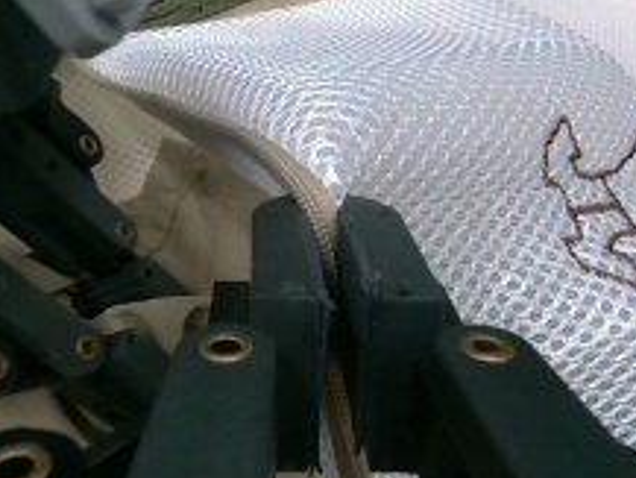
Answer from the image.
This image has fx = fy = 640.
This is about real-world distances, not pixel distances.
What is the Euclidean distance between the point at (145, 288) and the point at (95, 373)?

Roughly 0.023 meters.

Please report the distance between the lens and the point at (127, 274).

0.147 meters, roughly.

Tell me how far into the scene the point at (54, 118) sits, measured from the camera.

Looks like 0.142 meters.

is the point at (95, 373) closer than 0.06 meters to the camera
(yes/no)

No.

